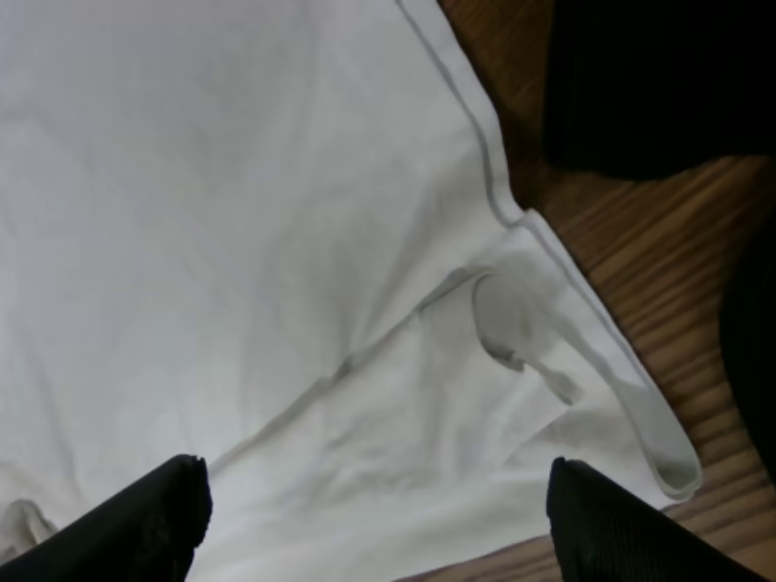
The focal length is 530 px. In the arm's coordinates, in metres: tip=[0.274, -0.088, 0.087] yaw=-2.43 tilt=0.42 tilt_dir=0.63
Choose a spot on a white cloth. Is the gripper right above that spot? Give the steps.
White cloth: pixel (201, 188)
Spot straight below the gripper: (500, 289)
Error right in the image ≈ -0.128 m
Error up in the image ≈ 0.023 m
Image right, in the arm's axes = (cos(yaw), sin(yaw)) = (cos(-2.43), sin(-2.43)) = (-0.757, -0.653)
Image up, in the arm's axes = (-sin(yaw), cos(yaw)) = (0.653, -0.757)
Move = error right * image right + error up * image up = -0.128 * (-0.757, -0.653) + 0.023 * (0.653, -0.757) = (0.112, 0.066) m
Goal = tip + move = (0.274, -0.088) + (0.112, 0.066) = (0.386, -0.022) m
Distance to move = sqrt(0.112^2 + 0.066^2) = 0.130 m
Lined up (within 0.02 m)? 0.130 >= 0.02, so no
